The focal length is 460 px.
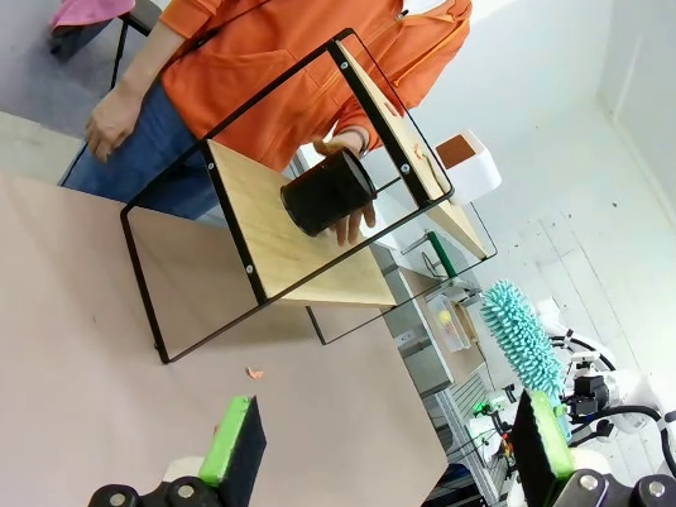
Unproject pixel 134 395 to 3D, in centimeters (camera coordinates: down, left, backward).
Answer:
(14.4, 21.0, -42.5)

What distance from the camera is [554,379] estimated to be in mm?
887

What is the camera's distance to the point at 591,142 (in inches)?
111.42

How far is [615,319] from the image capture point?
246.2 centimetres

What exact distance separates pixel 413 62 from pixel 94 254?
24.57 inches

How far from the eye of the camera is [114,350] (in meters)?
0.433

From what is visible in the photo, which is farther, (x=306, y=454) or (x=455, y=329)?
(x=455, y=329)

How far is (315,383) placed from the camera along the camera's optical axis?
787 millimetres

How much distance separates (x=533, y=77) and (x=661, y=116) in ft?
3.068

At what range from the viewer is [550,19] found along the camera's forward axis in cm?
222.0

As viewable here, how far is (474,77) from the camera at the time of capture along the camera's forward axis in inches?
93.68

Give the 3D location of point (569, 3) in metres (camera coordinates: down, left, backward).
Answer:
(-1.476, -1.350, -2.165)

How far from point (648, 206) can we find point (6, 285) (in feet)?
10.695

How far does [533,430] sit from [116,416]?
0.400 metres

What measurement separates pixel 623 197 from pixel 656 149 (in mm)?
442

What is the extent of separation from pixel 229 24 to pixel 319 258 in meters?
0.375

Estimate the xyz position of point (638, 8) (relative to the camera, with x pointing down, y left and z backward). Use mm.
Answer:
(-1570, -1893, -2150)

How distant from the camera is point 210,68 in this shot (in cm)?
63.3

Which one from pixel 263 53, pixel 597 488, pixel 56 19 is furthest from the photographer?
pixel 56 19

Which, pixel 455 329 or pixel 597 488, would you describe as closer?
pixel 597 488

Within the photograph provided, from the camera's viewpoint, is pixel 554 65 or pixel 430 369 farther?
pixel 554 65

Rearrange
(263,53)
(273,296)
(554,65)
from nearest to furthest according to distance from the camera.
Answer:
(273,296)
(263,53)
(554,65)

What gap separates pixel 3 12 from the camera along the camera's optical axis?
127.1cm
